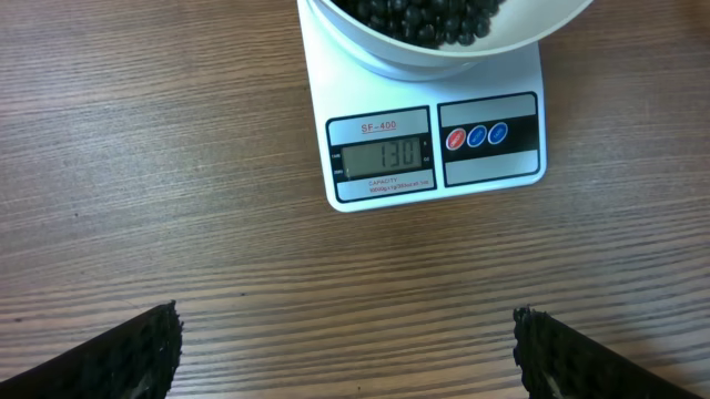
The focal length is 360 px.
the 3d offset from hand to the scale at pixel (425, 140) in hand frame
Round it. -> 5 centimeters to the right, 0 centimeters up and 16 centimeters forward
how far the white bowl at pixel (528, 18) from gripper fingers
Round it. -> 19 centimeters
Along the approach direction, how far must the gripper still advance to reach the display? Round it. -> 15 centimeters
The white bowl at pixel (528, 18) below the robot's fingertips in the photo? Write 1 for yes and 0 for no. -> 0
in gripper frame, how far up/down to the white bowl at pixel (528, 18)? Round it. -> 8 centimeters up
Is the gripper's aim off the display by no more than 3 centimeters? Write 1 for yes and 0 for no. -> 1
